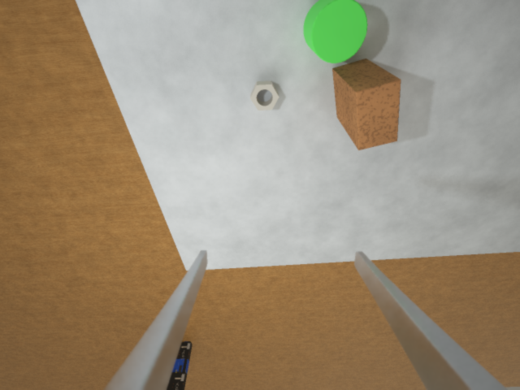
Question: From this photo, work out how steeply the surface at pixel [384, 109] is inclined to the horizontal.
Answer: approximately 0 degrees

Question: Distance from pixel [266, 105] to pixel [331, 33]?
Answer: approximately 11.1 cm

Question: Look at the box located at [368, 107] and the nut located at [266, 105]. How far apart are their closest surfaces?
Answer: approximately 7.2 cm

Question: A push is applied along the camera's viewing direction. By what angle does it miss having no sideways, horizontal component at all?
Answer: approximately 38 degrees

